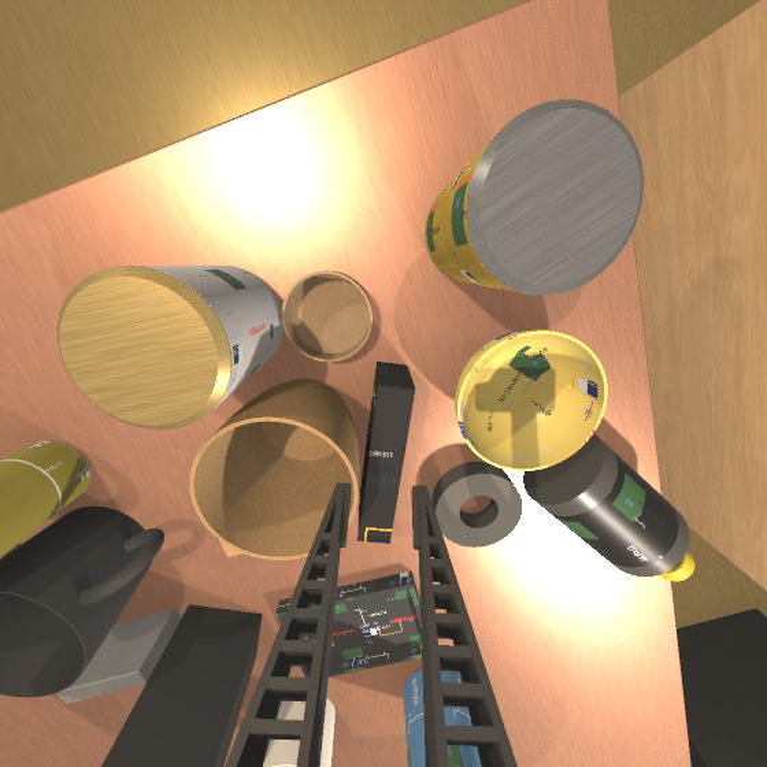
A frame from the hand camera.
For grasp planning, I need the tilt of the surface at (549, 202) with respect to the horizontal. 0°.
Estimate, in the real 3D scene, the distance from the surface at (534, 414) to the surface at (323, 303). 7.1 inches.
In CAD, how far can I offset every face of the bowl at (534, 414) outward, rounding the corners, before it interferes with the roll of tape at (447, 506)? 1.0 inches.
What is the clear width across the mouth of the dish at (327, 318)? 2.2 inches.
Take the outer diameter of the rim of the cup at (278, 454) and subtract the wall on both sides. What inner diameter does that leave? 3.4 inches.
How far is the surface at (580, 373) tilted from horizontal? 69°.
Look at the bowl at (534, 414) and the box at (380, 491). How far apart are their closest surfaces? 1.2 inches.
